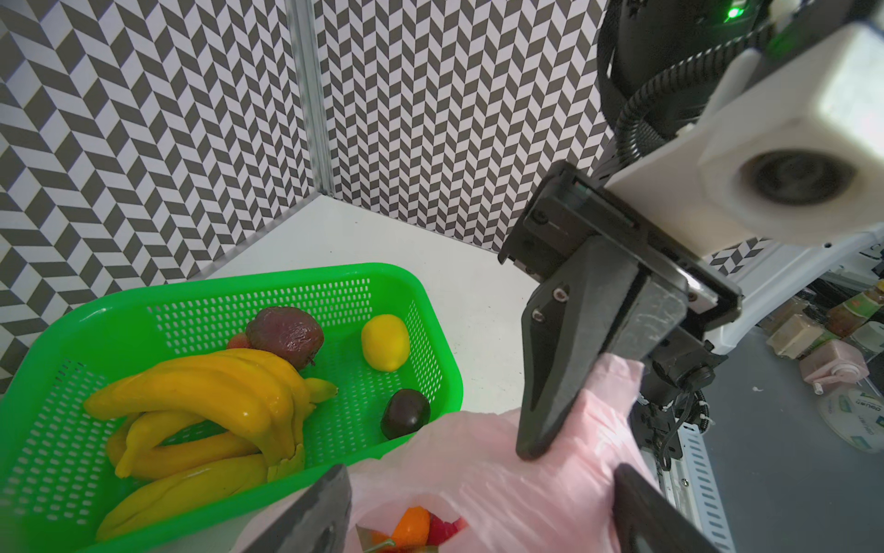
To drag a selection box from the center of the orange fruit at (413,522) to the center of the lemon in top-origin pixel coordinates, would the y displacement be negative or positive? Negative
If the lens is focused on the orange fruit at (413,522), should I tell the photographer to turn the focus farther or nearer to sharpen the lemon? Farther
